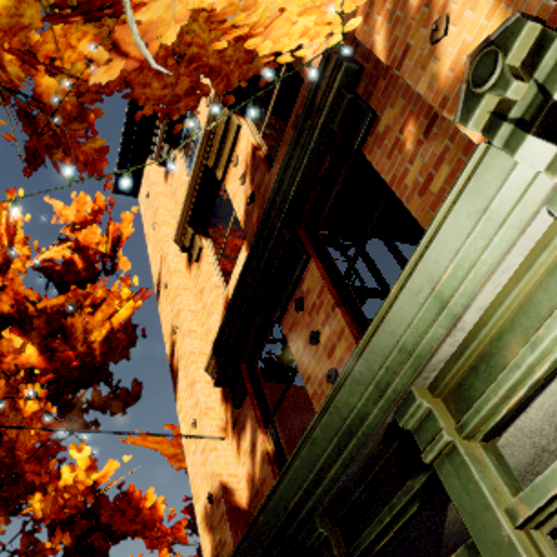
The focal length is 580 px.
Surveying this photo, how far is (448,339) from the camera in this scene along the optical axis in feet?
11.7

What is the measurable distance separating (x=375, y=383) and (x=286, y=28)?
2.32 m

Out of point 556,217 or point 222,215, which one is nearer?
point 556,217

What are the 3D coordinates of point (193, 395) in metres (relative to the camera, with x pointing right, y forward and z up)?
(-1.13, 7.47, -1.57)

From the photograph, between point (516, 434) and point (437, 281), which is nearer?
point (437, 281)

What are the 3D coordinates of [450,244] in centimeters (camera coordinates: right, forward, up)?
(92, 346, 15)

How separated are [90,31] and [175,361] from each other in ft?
17.0

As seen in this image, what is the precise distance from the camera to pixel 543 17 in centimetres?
327

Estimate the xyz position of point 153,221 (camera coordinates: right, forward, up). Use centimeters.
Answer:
(-241, 1114, 102)

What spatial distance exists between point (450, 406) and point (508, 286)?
0.80m

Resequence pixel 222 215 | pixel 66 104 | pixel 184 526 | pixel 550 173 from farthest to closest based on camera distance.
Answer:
pixel 184 526
pixel 222 215
pixel 66 104
pixel 550 173

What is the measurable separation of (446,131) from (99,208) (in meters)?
7.24

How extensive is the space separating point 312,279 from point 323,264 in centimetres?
16

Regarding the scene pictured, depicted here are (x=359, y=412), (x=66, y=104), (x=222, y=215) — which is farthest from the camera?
(x=222, y=215)

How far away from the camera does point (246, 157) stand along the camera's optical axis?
7.62 m

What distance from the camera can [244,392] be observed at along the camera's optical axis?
6.47 meters

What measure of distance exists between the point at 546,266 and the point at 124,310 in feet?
20.7

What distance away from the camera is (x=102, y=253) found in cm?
981

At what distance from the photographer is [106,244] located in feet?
33.0

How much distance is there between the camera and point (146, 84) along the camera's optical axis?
4823 millimetres

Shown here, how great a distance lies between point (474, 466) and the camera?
10.9 feet

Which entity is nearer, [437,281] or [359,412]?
[437,281]

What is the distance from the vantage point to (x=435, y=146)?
13.9 feet
